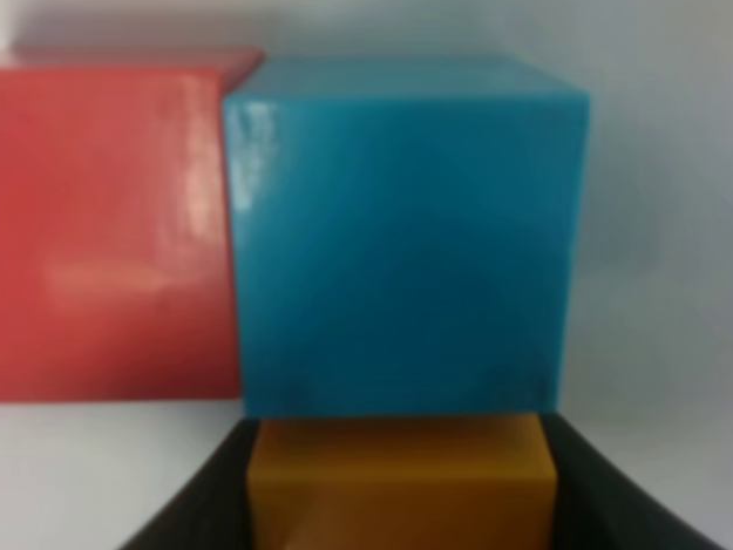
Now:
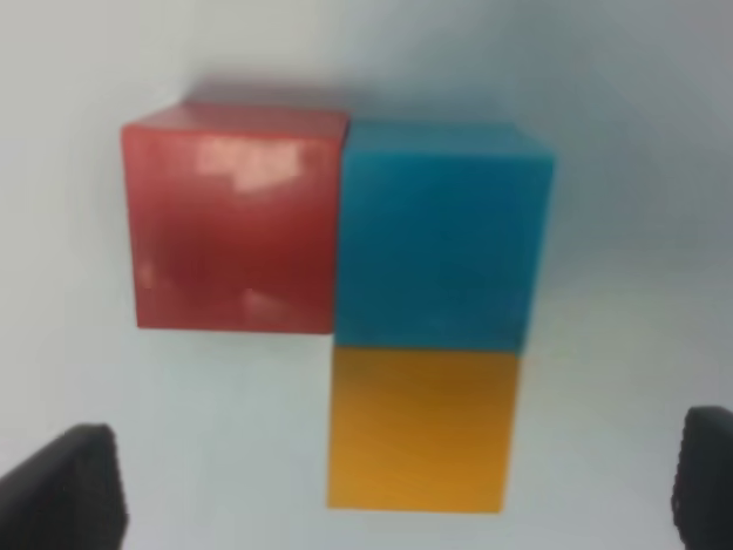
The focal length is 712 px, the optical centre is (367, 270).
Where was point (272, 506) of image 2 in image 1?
out of view
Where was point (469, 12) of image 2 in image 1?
out of view
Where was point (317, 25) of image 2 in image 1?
out of view
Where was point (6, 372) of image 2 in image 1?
out of view
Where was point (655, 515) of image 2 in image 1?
out of view
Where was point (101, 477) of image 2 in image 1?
on the gripper
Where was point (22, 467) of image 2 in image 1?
on the gripper
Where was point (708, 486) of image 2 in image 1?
on the gripper
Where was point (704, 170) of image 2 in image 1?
out of view
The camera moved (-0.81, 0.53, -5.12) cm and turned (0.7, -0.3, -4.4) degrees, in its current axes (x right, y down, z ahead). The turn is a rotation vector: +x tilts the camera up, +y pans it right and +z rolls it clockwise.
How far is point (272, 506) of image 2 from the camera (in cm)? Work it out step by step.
Match in image 1: out of view, so can't triangulate
Depth ≈ 20.6 cm
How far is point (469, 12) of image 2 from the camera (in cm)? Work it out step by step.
Match in image 1: out of view, so can't triangulate
Depth ≈ 16.0 cm
